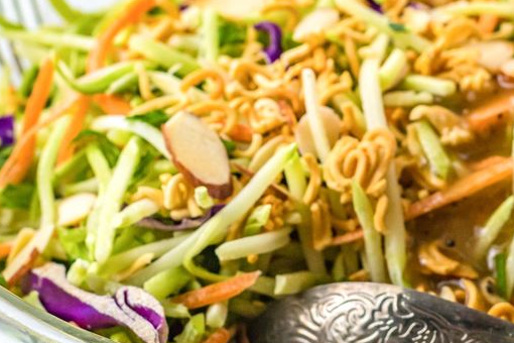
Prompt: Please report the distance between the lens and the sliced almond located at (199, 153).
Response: 45.9 cm

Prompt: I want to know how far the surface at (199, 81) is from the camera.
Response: 48.3 cm

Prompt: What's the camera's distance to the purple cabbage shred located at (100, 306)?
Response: 44.6 cm

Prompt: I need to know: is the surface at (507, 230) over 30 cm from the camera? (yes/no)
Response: yes

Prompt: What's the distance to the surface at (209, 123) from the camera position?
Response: 46.7 cm

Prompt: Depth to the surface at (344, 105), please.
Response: 46.7 cm

